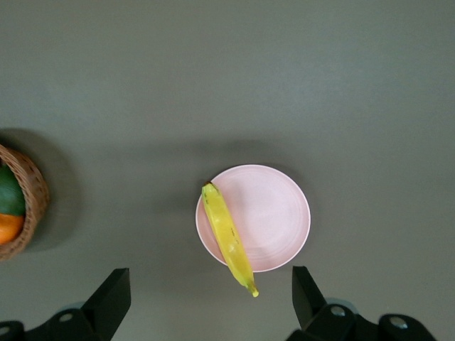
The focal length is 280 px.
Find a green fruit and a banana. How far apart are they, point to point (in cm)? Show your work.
Green fruit: at (11, 195), depth: about 46.1 cm
Banana: at (223, 227), depth: about 46.2 cm
Offset in the image plane: about 36.2 cm
Depth offset = 46.2 - 46.1 = 0.1 cm
Straight-line distance = sqrt(offset in the image plane^2 + depth offset^2) = sqrt(36.2^2 + 0.1^2) = 36.2 cm
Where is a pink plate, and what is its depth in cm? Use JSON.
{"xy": [267, 205], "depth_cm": 48.3}
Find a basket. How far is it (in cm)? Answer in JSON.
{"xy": [35, 190], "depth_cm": 47.8}
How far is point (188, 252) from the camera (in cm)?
52.7
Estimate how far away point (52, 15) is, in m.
0.460
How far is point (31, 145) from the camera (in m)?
0.514
